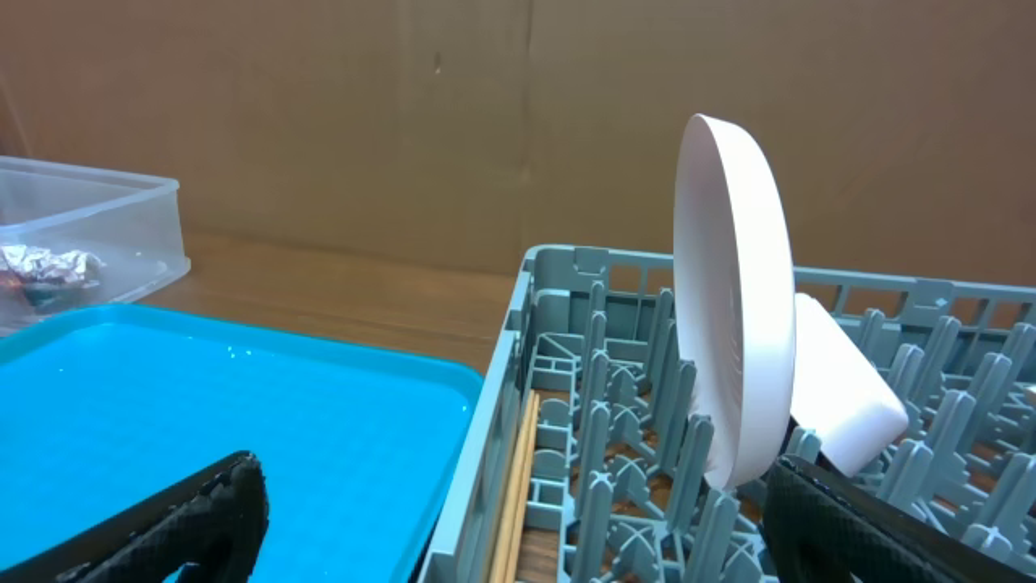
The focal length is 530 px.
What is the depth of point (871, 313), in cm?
39.8
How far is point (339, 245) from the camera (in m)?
0.697
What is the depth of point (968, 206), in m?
0.513
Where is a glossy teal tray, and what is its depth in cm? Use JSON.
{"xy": [146, 389], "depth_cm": 40.7}
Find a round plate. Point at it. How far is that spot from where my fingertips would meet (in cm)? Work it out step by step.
Where the fingertips would meet: pixel (512, 482), depth: about 9.5 cm
Round plate: pixel (732, 250), depth: about 18.6 cm
Forward = object depth - fingertip depth = 18.6 - 9.5 = 9.1 cm
Right of the fingertips: about 7.8 cm
Down from the fingertips: about -4.9 cm
Distance = sqrt(forward^2 + right^2 + down^2) = sqrt(9.1^2 + 7.8^2 + (-4.9)^2) = 12.9 cm
